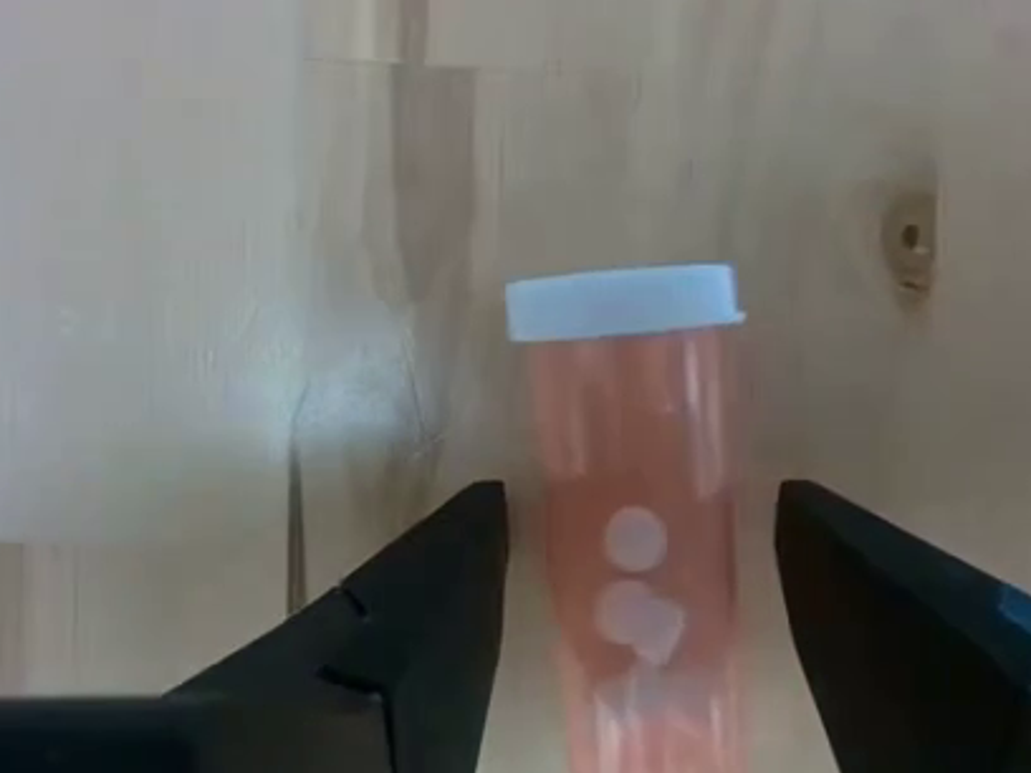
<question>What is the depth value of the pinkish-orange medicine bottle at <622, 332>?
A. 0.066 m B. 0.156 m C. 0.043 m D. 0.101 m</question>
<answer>D</answer>
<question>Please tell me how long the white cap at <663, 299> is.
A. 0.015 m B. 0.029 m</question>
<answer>B</answer>
